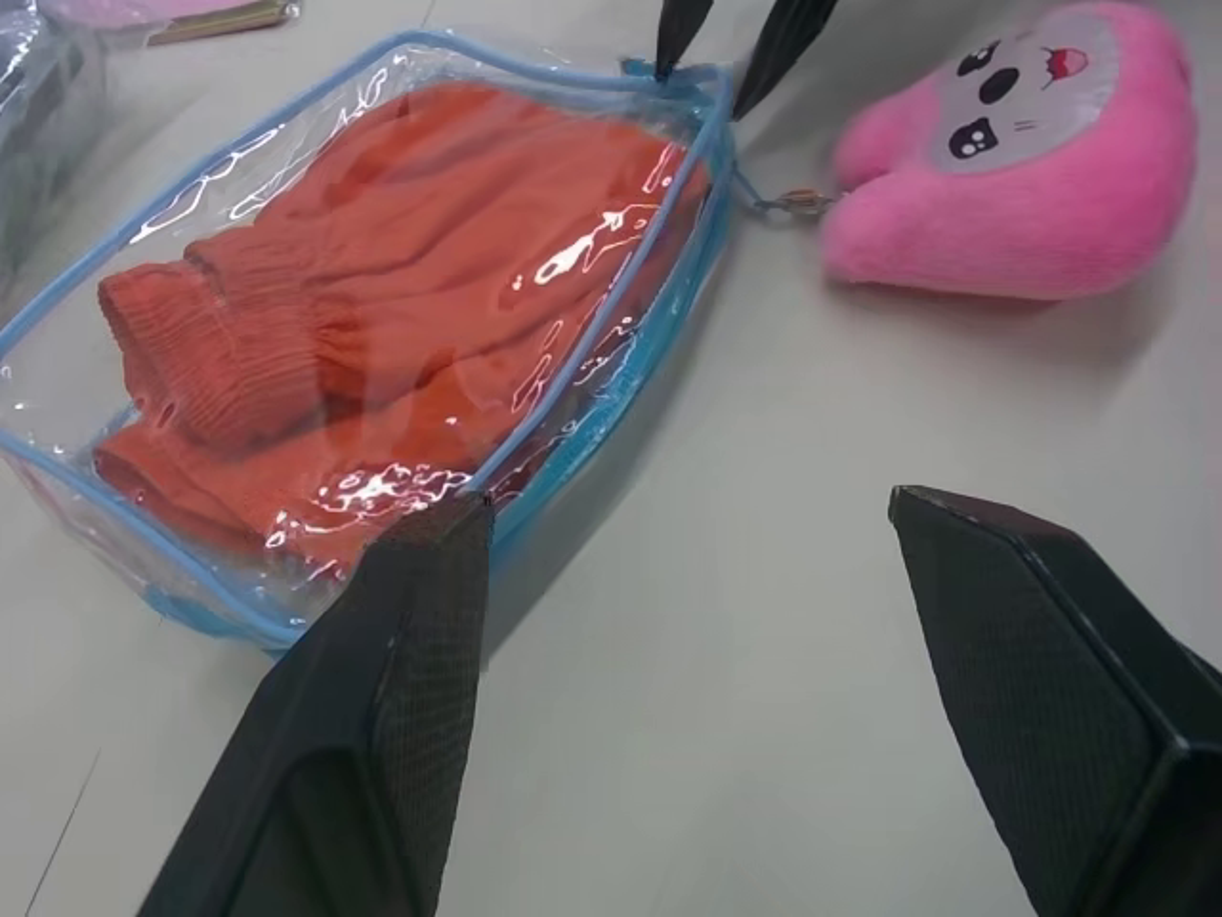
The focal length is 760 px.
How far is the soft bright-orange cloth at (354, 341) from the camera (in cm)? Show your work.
Actual span ≈ 20.7 cm
Edges: (122, 490), (666, 142)
Span in pixels = √((666 - 122)² + (490 - 142)²) = 646 px
Distance from the camera = focal length · actual span / span in pixels = 760 · 20.7 / 646 = 24.4 cm
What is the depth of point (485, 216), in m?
0.261
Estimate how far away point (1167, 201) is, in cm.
17.8
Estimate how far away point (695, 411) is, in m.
0.233
